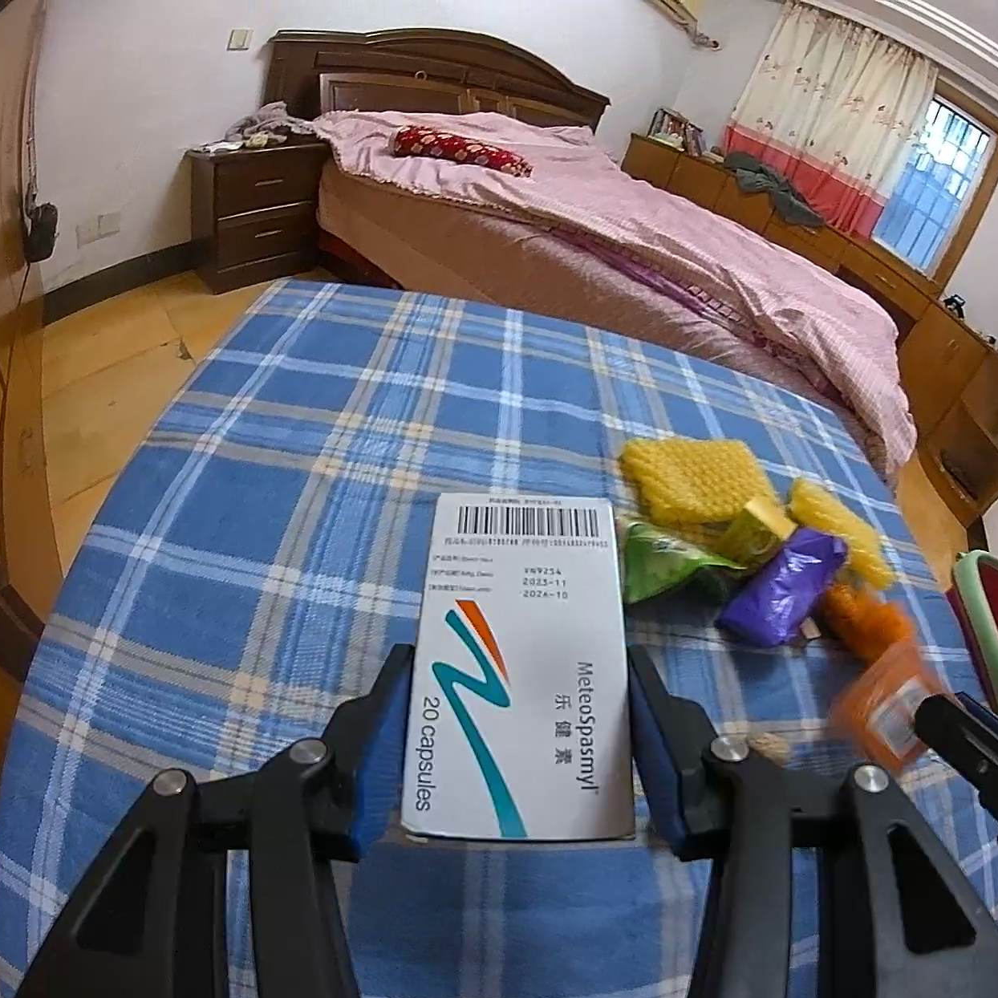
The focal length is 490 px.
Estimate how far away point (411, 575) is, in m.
0.194
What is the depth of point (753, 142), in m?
2.338
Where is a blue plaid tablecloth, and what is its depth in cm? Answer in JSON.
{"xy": [307, 514], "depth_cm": 19.9}
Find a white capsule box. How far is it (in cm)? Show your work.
Location: (524, 675)
Edges: (413, 665), (626, 671)
Size in the image = √((626 - 413)² + (671 - 665)²) = 213 px
True size ≈ 4.8 cm
Distance = focal length × true size / size in the image = 490 × 4.8 / 213 = 11.0 cm
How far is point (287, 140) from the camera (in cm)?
109.4
